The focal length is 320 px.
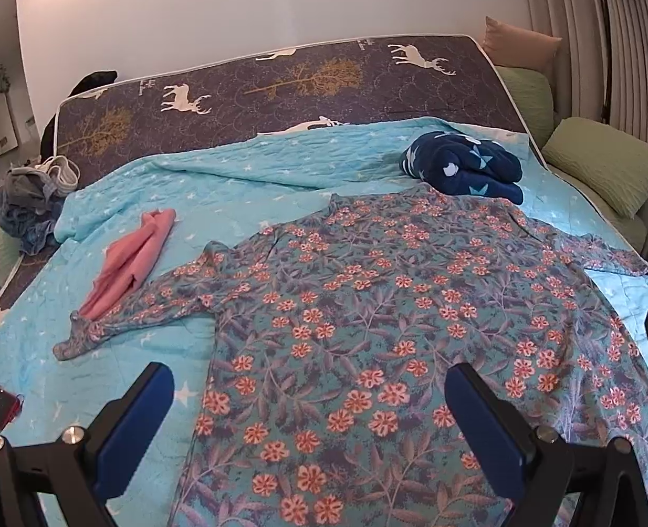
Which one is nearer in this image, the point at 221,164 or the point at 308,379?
the point at 308,379

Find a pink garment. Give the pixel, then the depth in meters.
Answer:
[132,264], 0.449 meters

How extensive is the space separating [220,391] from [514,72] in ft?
4.898

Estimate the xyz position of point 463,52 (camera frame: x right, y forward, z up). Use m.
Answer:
(0.590, 1.041, 0.874)

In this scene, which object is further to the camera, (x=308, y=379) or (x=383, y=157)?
(x=383, y=157)

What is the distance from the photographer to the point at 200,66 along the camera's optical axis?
3.675 ft

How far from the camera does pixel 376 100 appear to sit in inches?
39.71

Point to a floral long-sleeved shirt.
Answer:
(373, 342)

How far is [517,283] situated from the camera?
302 millimetres

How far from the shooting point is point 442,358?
0.777ft

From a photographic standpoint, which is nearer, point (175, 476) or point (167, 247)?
point (175, 476)

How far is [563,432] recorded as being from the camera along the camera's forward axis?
6.12 inches

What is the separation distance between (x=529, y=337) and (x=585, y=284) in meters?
0.138

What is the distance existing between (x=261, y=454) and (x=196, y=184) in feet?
2.747

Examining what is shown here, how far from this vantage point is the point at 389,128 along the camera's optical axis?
0.920m

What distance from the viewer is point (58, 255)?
2.493 feet

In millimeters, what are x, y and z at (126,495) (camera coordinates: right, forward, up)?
(-146, 162, -174)

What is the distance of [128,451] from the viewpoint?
6.5cm

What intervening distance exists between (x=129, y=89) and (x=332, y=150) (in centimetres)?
96.9

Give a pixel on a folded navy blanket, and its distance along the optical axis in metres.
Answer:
[466, 166], 0.511 metres

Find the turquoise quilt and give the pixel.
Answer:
[237,196]
